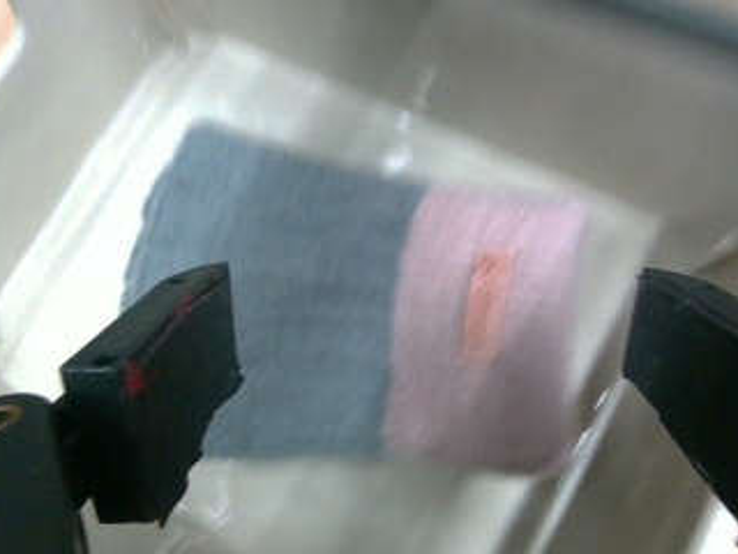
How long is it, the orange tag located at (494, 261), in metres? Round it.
~0.04 metres.
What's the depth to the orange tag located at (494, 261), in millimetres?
~178 millimetres.
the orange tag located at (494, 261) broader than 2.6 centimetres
No.
